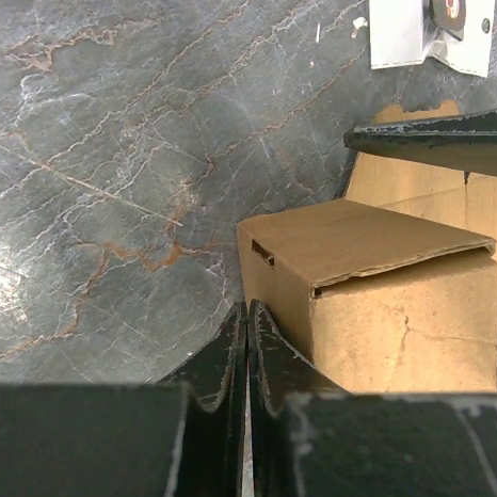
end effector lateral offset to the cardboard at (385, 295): 3.4 centimetres to the right
